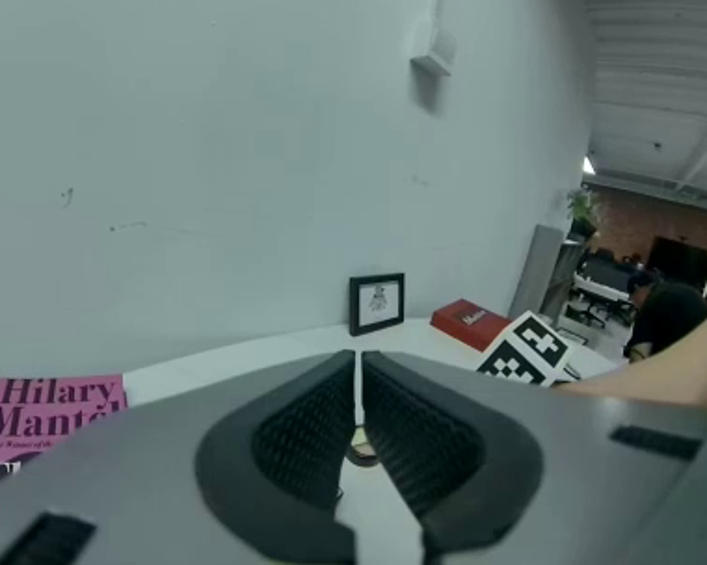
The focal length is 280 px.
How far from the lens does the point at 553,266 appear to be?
114.0cm

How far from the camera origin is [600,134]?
9.608 ft

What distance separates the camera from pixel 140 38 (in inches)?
7.54

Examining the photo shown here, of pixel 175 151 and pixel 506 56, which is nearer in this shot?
pixel 175 151

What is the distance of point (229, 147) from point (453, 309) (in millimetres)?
605

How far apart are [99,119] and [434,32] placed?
0.54 meters

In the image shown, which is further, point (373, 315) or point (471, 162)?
point (471, 162)

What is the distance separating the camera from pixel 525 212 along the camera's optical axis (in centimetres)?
101.9

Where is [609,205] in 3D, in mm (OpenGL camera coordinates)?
(5291, 1296, -4479)

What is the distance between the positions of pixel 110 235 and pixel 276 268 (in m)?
0.24

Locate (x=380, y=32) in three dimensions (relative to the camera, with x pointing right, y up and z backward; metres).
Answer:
(0.050, 0.420, -0.356)

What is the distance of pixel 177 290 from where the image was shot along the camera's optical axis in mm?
358

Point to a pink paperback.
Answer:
(38, 419)

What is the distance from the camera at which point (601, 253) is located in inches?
148.21

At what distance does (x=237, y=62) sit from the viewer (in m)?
0.27

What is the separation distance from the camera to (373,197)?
500mm

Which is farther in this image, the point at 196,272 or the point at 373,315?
the point at 373,315

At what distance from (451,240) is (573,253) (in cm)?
129.8
